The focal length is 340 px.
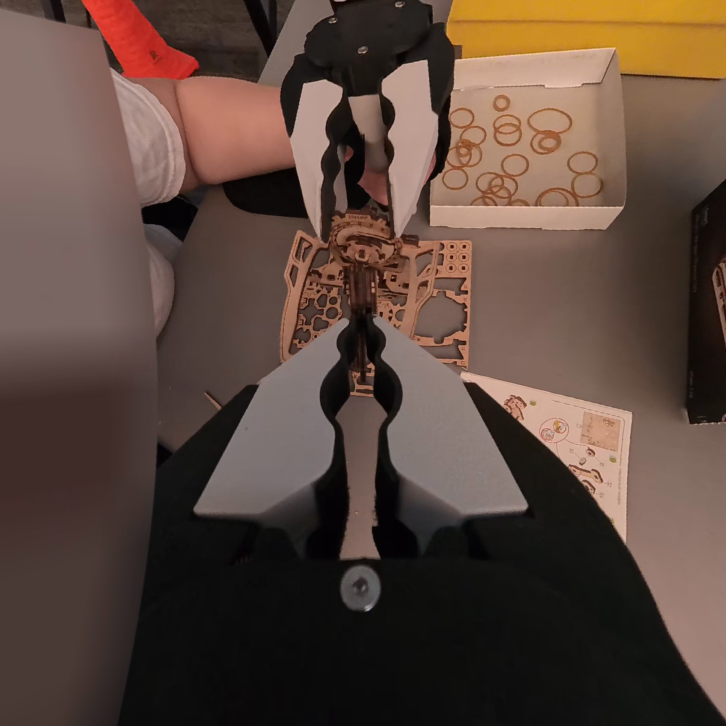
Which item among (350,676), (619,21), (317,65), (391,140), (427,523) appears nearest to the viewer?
(350,676)

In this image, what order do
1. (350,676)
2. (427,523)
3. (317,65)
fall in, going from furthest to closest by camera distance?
(317,65), (427,523), (350,676)

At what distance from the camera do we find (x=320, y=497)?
0.071m

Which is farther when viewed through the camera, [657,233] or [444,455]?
[657,233]

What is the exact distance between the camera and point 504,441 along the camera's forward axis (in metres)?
0.079

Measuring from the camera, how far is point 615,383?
293mm

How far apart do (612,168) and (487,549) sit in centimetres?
40.0

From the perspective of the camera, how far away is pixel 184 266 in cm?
39.9

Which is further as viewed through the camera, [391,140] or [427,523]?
[391,140]

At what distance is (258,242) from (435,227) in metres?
0.200

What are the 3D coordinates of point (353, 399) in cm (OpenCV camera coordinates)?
(-0.9, 3.4, 33.0)

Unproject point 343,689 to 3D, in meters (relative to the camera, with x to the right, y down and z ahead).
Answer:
(-0.002, 0.039, 0.043)

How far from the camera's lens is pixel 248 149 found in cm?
35.5

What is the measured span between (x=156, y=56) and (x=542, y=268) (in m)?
1.913

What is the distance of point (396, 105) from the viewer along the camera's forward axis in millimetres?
166

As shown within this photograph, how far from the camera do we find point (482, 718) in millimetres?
41

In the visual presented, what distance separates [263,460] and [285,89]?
0.691ft

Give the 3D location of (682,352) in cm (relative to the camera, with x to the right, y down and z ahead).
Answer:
(27.1, -1.0, 28.9)

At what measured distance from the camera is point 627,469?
10.90 inches

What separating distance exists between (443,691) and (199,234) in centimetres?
46.1

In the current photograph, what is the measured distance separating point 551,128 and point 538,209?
127 millimetres

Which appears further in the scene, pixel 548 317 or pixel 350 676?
pixel 548 317

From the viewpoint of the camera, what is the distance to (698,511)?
26.4cm
